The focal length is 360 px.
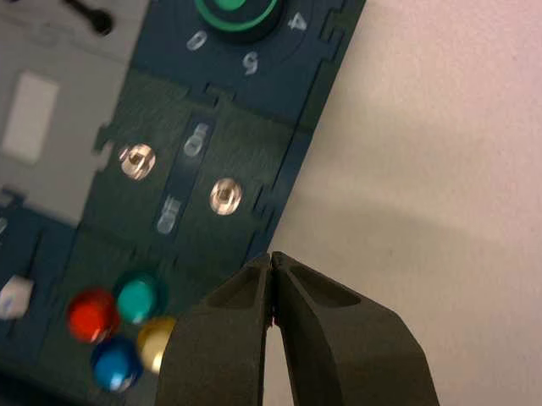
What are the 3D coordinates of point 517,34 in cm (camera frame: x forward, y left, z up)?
(22.8, -15.0, 10.4)

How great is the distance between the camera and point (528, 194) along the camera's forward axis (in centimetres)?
23.6

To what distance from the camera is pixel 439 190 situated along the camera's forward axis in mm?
238

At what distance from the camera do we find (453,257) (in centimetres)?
24.2

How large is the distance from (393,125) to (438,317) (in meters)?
0.131

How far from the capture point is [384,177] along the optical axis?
9.39 inches

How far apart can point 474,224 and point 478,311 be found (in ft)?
0.193

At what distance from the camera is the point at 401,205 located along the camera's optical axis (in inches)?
9.44

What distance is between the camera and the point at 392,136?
236 mm

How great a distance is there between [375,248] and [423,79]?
0.367 feet

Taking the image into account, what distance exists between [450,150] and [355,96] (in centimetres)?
7.0

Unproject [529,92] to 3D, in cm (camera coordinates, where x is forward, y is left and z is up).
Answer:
(23.1, -16.0, 6.9)

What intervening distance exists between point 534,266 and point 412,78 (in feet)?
0.476

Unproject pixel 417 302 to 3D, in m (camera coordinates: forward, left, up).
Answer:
(0.245, -0.097, -0.067)

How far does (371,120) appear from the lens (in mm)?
235

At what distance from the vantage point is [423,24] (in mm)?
230

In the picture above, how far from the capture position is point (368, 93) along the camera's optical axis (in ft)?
0.768

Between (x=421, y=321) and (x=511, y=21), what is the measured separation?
0.198m
